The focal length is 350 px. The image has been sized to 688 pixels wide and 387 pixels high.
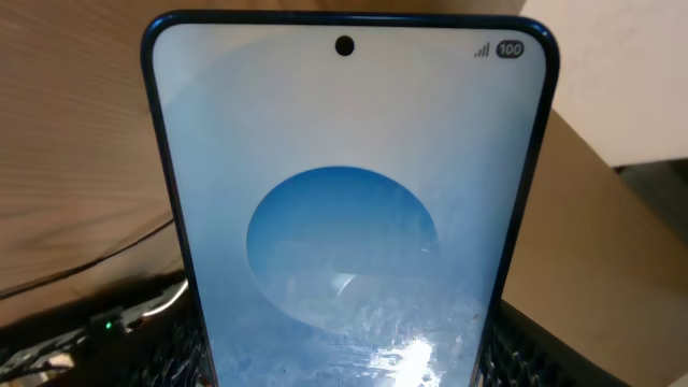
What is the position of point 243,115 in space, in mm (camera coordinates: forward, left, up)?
(65, 19, 15)

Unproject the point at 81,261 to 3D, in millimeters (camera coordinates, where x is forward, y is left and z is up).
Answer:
(338, 259, -66)

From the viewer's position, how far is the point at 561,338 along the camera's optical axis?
77.9 centimetres

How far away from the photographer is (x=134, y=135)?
23.9 centimetres

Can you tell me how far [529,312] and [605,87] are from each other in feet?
1.645

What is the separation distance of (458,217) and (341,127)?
30 millimetres

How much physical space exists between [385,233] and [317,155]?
2.2cm

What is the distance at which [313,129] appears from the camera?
0.215ft

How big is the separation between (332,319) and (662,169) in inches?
37.19

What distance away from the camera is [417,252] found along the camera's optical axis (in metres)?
0.075

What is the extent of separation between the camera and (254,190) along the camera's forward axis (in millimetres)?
70

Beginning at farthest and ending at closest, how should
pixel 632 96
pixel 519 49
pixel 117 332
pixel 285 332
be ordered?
pixel 632 96 → pixel 117 332 → pixel 285 332 → pixel 519 49

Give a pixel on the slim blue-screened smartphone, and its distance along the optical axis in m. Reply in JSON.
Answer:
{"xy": [344, 215], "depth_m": 0.072}

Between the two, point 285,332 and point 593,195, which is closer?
point 285,332

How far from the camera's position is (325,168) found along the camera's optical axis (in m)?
0.069

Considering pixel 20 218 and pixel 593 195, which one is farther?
pixel 593 195

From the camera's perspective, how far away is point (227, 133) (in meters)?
0.066

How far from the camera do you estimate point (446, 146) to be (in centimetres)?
6.6
